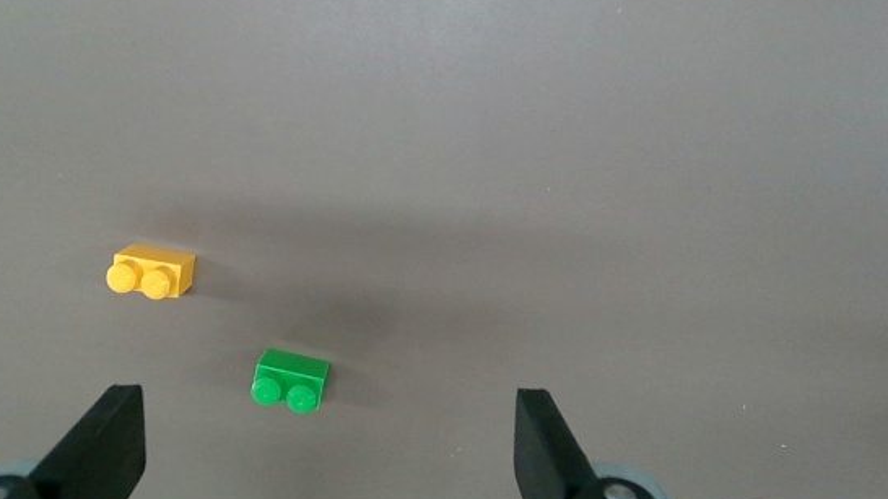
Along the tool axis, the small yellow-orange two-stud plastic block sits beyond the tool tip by 38 cm.
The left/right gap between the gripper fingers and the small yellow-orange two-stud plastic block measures 18 cm to the left.
